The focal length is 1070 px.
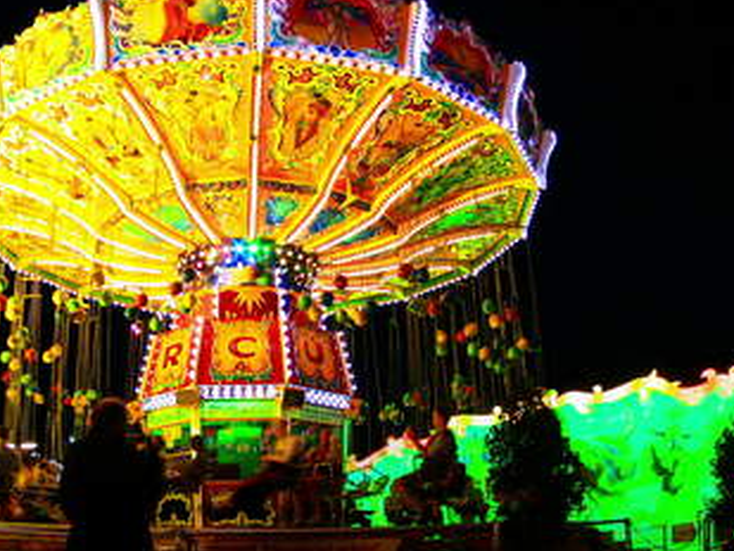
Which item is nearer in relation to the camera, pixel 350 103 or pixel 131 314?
pixel 350 103

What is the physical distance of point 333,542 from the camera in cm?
903

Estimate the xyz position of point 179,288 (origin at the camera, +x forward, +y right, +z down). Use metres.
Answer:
(21.95, -3.91, 0.27)

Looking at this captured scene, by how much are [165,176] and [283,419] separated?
529 centimetres

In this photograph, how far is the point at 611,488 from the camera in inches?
1102

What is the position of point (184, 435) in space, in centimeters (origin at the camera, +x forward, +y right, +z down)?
(2076, -361, 316)

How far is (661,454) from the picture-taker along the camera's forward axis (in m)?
27.6

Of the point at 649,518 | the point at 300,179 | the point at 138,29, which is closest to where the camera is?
the point at 138,29

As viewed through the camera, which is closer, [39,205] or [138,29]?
[138,29]

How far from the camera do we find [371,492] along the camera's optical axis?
14469 mm

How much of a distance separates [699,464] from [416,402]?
10.2 meters

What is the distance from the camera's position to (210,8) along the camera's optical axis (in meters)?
17.2

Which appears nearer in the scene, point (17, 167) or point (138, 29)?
point (138, 29)

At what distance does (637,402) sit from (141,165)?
14725 millimetres

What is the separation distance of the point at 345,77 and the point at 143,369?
7.93 meters

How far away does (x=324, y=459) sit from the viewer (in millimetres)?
16267

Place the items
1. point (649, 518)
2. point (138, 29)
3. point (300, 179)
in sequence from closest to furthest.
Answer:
point (138, 29)
point (300, 179)
point (649, 518)

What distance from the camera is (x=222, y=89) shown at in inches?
728

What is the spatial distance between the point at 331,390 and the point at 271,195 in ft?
13.4

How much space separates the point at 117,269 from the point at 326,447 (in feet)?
29.1

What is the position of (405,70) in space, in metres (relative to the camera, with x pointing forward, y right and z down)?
(18.03, 0.62, -3.45)

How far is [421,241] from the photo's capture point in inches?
970

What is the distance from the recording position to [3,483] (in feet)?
52.8
